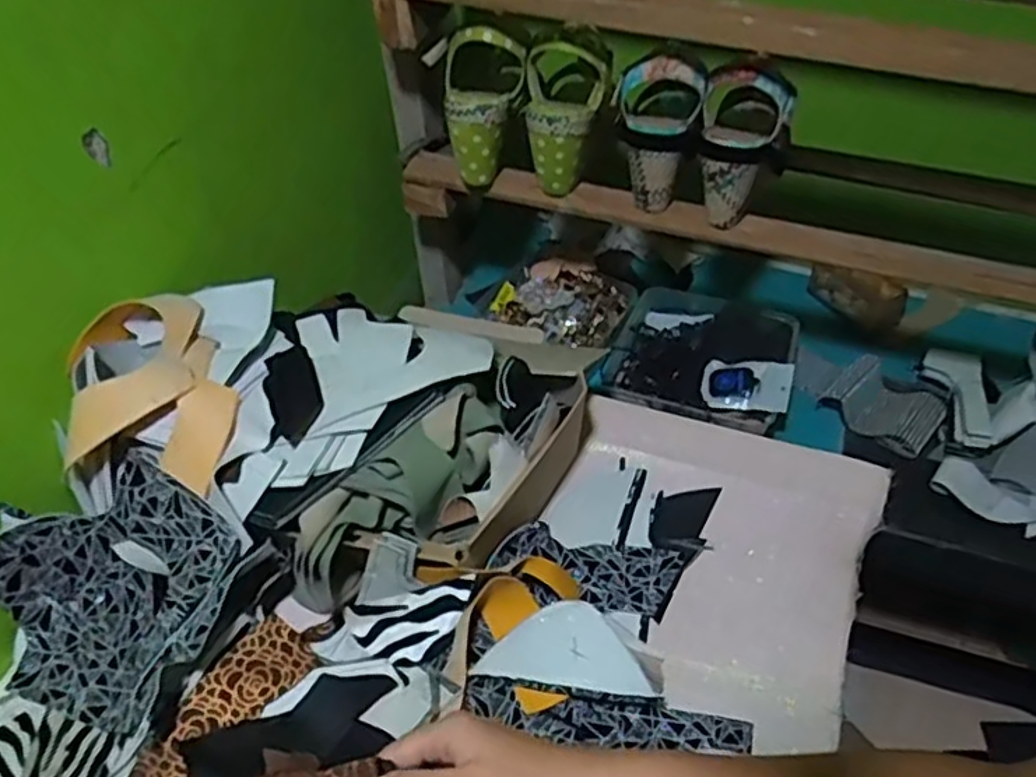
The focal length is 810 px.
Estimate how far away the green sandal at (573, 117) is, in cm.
78.4
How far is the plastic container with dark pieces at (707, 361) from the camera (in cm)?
94.5
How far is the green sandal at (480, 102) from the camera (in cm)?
79.1
